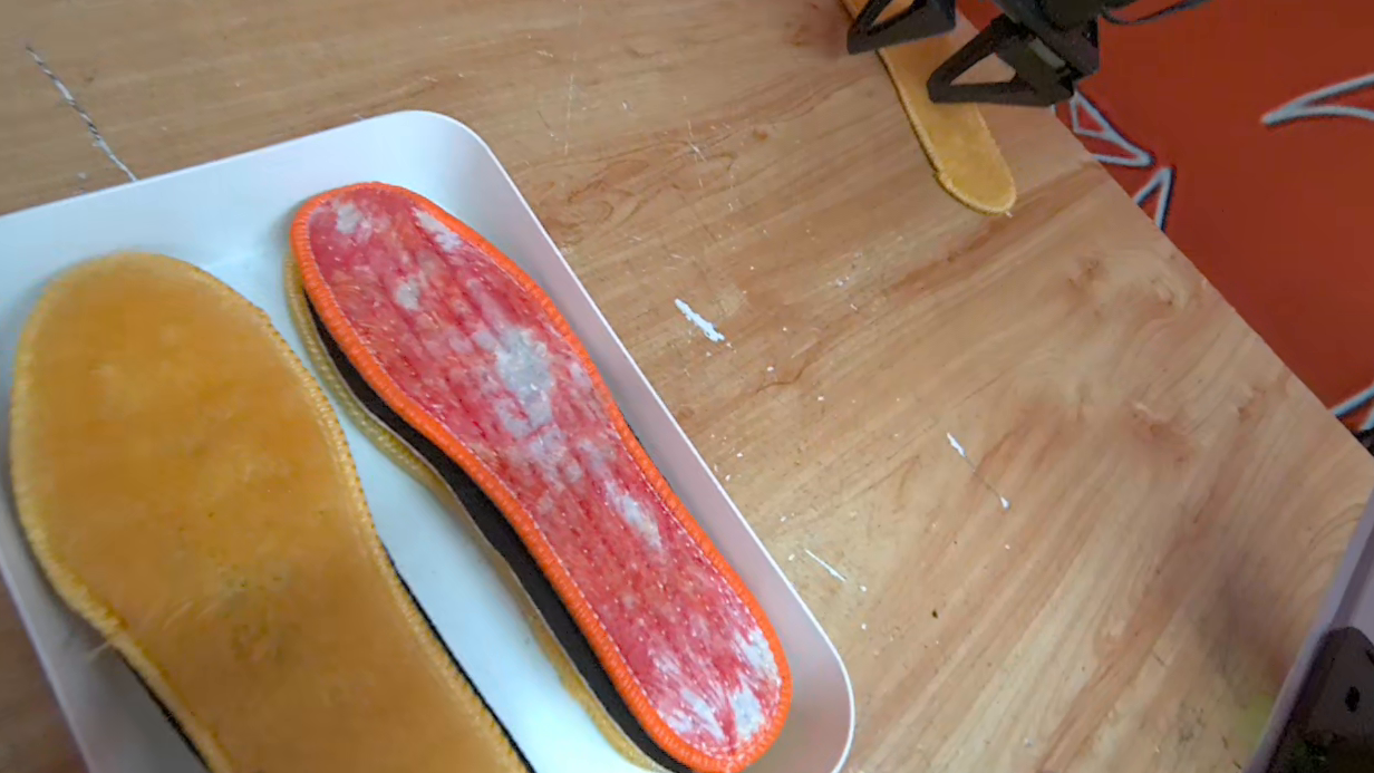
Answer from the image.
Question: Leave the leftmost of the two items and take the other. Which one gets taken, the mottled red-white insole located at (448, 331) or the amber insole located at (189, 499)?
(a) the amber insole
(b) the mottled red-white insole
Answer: b

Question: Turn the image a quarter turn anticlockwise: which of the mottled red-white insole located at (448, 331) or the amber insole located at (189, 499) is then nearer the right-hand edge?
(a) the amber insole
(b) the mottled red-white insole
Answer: a

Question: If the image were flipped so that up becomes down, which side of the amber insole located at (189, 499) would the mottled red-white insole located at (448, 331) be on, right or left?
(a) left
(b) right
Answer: b

